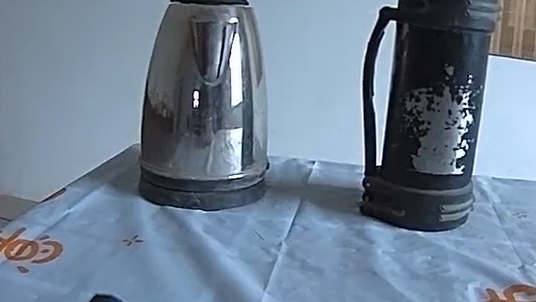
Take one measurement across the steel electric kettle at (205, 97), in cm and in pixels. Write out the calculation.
Physical size ~ 14.4 cm
Opposite edges: (144, 97), (265, 97)
Size in the image = 265 - 144 = 121 px
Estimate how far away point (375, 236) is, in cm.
54.2
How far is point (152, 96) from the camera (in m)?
0.573
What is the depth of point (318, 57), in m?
1.826
